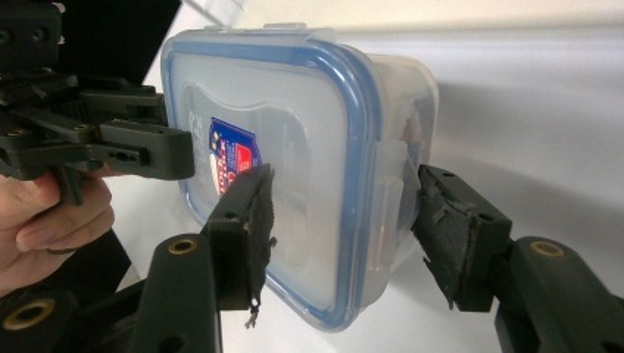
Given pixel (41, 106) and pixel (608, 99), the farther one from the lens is pixel (41, 106).
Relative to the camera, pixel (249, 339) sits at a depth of 0.204 m.
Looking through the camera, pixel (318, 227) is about 0.088 m away.
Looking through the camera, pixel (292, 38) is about 0.081 m away.
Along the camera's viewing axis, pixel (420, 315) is 0.145 m out.
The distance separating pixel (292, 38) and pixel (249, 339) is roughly 0.189 m.
